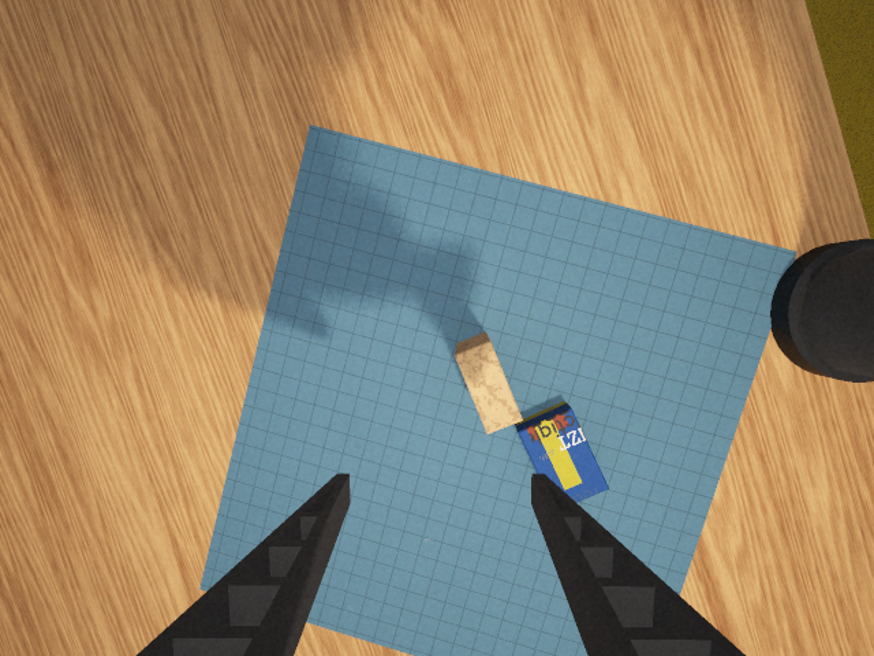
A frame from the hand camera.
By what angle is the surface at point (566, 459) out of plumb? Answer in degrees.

Around 90 degrees.

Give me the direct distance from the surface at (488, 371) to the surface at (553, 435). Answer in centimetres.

Around 7.9 centimeters.

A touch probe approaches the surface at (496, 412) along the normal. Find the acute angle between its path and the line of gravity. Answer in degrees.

Around 0 degrees.

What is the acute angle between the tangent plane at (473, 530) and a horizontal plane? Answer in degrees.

Around 0 degrees.

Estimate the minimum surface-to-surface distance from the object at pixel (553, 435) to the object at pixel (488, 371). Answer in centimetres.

Around 1.9 centimeters.

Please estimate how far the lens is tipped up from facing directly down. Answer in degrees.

Around 6 degrees.

